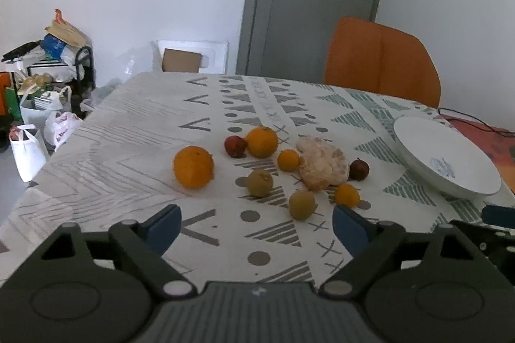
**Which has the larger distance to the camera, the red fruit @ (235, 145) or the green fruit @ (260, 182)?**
red fruit

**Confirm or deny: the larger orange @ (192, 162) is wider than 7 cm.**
No.

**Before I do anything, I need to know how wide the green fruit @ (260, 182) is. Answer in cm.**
2.5

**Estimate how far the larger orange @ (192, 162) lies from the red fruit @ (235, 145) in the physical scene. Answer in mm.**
72

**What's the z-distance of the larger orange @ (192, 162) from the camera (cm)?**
25.4

